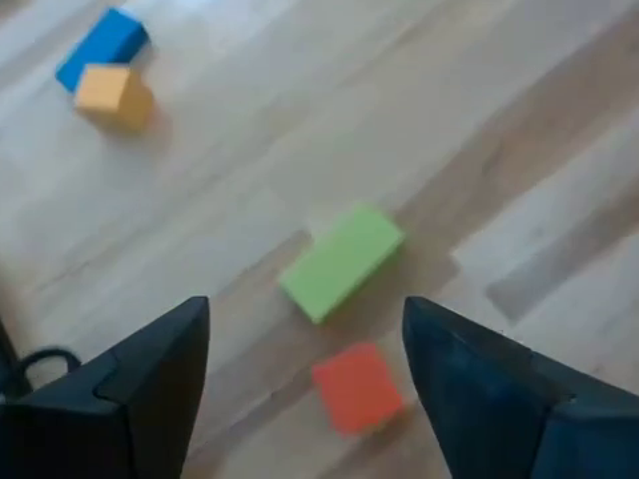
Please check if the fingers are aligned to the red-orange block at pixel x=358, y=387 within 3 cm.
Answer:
No
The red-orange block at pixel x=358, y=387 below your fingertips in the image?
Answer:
Yes
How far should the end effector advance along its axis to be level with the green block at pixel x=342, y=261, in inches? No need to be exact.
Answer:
4 in
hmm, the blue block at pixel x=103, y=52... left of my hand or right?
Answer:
Left
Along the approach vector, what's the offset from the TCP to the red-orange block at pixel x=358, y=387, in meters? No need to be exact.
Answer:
0.06 m
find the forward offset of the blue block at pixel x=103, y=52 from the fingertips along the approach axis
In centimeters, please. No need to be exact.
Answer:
20 cm
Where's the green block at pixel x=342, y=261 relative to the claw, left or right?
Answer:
Right
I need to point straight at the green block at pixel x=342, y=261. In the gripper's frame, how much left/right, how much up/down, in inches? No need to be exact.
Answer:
Right 1 in, down 1 in
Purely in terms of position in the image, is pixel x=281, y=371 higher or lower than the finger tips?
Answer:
Lower
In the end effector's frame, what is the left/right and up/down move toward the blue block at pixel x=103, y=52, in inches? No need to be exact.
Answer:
Left 5 in, up 3 in
